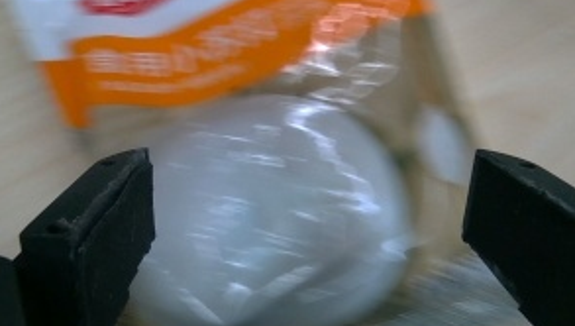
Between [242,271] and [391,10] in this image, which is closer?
[242,271]

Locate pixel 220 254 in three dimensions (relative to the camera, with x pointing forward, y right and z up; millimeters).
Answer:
(121, -19, -26)

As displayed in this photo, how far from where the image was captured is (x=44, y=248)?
0.06 metres

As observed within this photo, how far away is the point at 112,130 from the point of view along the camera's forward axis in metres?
0.15

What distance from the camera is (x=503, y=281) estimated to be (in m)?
0.09

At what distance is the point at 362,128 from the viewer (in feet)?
0.49

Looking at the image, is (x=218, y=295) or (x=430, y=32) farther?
(x=430, y=32)

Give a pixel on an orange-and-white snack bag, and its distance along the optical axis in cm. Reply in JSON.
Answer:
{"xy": [250, 156], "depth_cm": 13.6}

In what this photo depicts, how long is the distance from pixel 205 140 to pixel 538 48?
16.3 cm

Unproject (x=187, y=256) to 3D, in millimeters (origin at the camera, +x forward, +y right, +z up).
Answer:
(119, -28, -26)

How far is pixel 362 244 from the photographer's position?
0.13m

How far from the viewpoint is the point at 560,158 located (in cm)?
17.5

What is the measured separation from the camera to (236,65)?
0.514 feet

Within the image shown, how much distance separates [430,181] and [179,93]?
0.09 m

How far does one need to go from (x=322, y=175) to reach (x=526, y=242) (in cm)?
6.6

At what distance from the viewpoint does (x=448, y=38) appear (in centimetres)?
20.0

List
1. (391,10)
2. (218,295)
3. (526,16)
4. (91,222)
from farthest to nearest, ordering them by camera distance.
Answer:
(526,16), (391,10), (218,295), (91,222)
